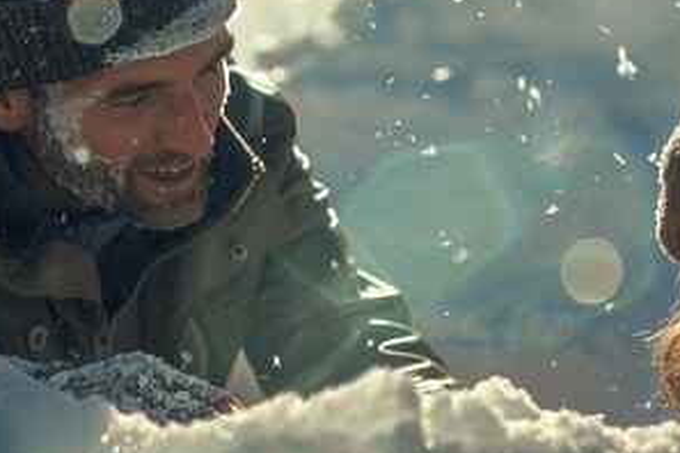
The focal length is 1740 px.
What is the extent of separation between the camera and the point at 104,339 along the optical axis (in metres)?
2.69

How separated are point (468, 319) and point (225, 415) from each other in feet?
1.27

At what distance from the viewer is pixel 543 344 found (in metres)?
2.60

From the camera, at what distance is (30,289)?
8.99 ft

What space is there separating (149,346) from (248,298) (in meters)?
0.26

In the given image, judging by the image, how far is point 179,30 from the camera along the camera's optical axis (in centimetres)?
273

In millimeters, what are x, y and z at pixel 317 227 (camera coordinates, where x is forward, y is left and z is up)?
(2835, 37, -2)

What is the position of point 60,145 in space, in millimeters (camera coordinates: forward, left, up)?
(2807, 445, 129)

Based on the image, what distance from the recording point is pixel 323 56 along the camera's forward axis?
105 inches

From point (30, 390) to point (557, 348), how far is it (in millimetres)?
777

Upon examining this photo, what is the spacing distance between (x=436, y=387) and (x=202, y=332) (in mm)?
426

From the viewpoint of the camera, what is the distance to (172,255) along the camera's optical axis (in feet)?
9.22

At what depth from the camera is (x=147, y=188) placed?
279 cm

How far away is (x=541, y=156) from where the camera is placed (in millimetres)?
2617

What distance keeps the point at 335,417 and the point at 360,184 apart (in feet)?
1.27

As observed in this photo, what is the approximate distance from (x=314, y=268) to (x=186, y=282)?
0.70 ft

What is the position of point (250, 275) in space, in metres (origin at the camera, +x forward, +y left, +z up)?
(2.91, 0.15, -0.08)

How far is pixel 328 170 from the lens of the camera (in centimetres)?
270
